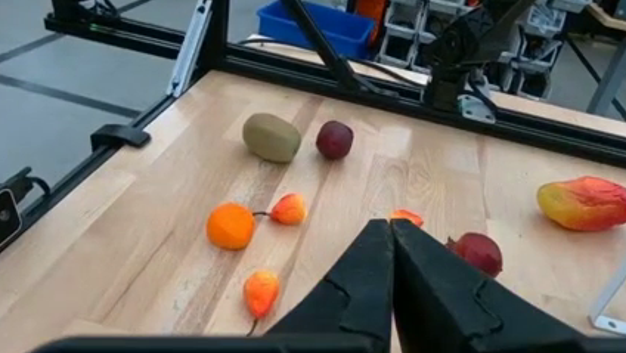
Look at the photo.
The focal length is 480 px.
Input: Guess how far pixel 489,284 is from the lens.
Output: The camera is 7.1 centimeters from pixel 489,284.
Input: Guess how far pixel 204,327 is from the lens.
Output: The camera is 37.6 centimeters from pixel 204,327.
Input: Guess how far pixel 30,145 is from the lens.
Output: The camera is 190.1 centimeters from pixel 30,145.
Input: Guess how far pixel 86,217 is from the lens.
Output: The camera is 45.4 centimeters from pixel 86,217.
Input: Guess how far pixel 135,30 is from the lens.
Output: The camera is 78.1 centimeters from pixel 135,30.
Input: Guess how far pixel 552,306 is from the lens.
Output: The camera is 43.9 centimeters from pixel 552,306.
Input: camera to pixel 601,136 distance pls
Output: Roughly 71.4 centimeters from the viewpoint.
